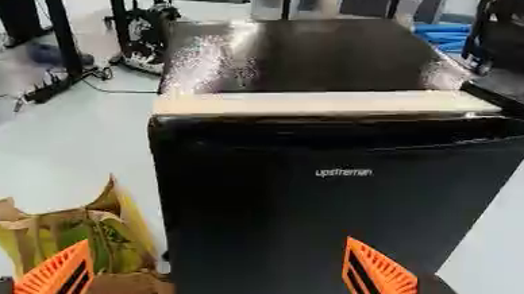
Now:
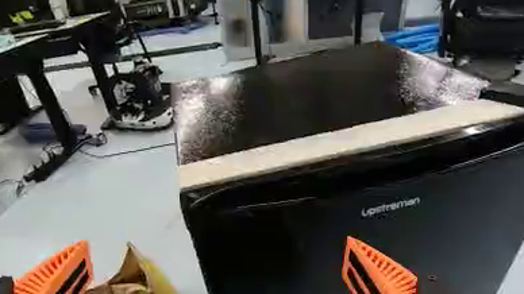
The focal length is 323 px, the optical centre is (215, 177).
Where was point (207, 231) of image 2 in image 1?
[168, 159]
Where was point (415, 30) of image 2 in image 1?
[449, 26]
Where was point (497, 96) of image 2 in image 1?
[475, 90]
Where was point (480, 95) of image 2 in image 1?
[461, 86]
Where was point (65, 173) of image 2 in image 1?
[66, 100]
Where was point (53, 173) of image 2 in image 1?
[54, 97]
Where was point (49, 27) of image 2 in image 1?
out of view
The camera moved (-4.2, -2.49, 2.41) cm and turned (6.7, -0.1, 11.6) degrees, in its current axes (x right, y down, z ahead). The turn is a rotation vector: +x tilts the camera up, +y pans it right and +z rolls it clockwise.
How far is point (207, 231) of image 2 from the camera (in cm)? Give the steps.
Match in image 1: (168, 159)
Lens distortion: small
Corrected for the turn = (168, 159) rotated by (-6.7, 0.1, -11.6) degrees = (170, 206)
Disparity in x = 170 - 207 = -37 px
Pixels from centre = 170 - 215 = -45 px
Depth = (focal length * move right - pixels from centre * move ahead) / disparity = (323 * (-4.2) - (-45) * 2.41) / (-37) = (-1356.6 - (-108.45)) / (-37) = -1248.15 / (-37) = 33.7 cm
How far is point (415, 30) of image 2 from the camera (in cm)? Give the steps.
Match in image 1: (449, 26)
Lens distortion: small
Corrected for the turn = (449, 26) rotated by (-6.7, 0.1, -11.6) degrees = (408, 29)
Disparity in x = 408 - 415 = -7 px, too small to triangulate
Depth: about 277.3 cm
